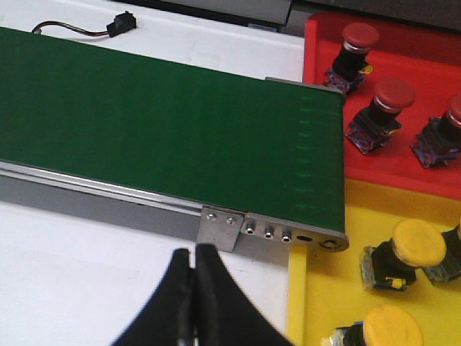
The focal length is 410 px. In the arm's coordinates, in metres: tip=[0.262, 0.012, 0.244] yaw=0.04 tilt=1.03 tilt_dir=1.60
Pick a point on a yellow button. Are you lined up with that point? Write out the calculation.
Yellow button: pixel (392, 334)
Going straight down, the gripper lands: below the picture
Offset right in the picture ≈ 0.123 m
Offset up in the picture ≈ 0.028 m
Picture right, in the arm's axes = (cos(yaw), sin(yaw)) = (cos(0.04), sin(0.04)) = (0.999, 0.040)
Picture up, in the arm's axes = (-sin(yaw), cos(yaw)) = (-0.040, 0.999)
Move = offset right × picture right + offset up × picture up = 0.123 × (0.999, 0.040) + 0.028 × (-0.040, 0.999) = (0.122, 0.033) m
Target = tip + move = (0.262, 0.012) + (0.122, 0.033) = (0.384, 0.045) m
Distance to move = √(0.122² + 0.033²) = 0.126 m
Lined up (within 0.02 m)? 0.126 ≥ 0.02, so no
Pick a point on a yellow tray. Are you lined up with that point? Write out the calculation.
Yellow tray: pixel (328, 297)
Going straight down, the gripper lands: below the picture
Offset right in the picture ≈ 0.112 m
Offset up in the picture ≈ 0.079 m
Picture right, in the arm's axes = (cos(yaw), sin(yaw)) = (cos(0.04), sin(0.04)) = (0.999, 0.040)
Picture up, in the arm's axes = (-sin(yaw), cos(yaw)) = (-0.040, 0.999)
Move = offset right × picture right + offset up × picture up = 0.112 × (0.999, 0.040) + 0.079 × (-0.040, 0.999) = (0.109, 0.083) m
Target = tip + move = (0.262, 0.012) + (0.109, 0.083) = (0.371, 0.095) m
Distance to move = √(0.109² + 0.083²) = 0.137 m
Lined up (within 0.02 m)? 0.137 ≥ 0.02, so no
